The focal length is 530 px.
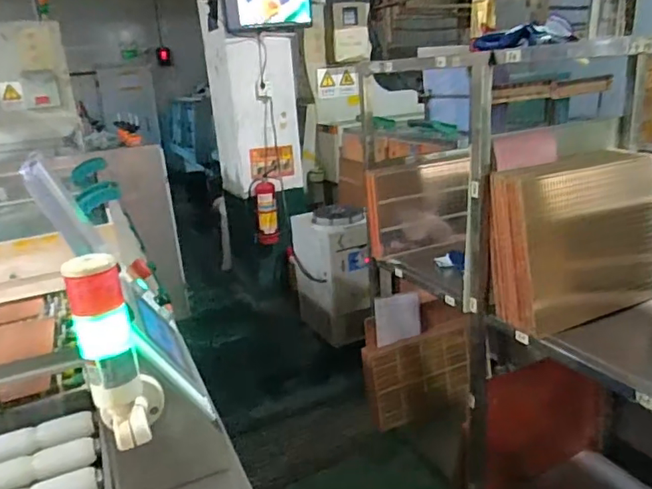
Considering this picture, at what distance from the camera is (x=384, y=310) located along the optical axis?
7.344 ft

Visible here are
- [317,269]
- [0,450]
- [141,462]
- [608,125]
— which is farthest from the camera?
[317,269]

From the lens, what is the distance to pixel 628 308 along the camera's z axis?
154.4 cm

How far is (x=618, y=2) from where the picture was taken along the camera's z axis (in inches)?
44.85

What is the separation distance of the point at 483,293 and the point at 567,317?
0.29 meters

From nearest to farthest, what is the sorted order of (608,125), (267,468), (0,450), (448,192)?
(0,450), (608,125), (448,192), (267,468)

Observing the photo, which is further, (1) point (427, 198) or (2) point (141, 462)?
(1) point (427, 198)

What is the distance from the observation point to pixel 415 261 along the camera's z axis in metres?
2.16

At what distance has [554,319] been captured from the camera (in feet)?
5.30

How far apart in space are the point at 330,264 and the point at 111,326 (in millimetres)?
2317

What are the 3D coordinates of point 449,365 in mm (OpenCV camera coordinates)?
(545, 533, 2341)

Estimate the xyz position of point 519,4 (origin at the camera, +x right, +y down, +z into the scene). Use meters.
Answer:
(0.510, -0.630, 1.393)

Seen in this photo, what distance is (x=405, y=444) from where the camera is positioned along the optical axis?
229.0cm

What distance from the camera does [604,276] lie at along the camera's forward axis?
1570 millimetres

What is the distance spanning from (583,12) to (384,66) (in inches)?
25.30

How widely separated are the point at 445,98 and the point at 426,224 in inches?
29.11

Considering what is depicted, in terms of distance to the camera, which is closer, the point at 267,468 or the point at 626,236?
the point at 626,236

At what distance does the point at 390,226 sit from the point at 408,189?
0.722 feet

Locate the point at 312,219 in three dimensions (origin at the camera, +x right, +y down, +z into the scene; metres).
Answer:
(-0.076, -0.140, 2.967)

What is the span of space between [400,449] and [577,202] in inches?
51.06

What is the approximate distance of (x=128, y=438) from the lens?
55.7 centimetres

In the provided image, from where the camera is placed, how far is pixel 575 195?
1650 millimetres

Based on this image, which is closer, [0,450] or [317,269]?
[0,450]
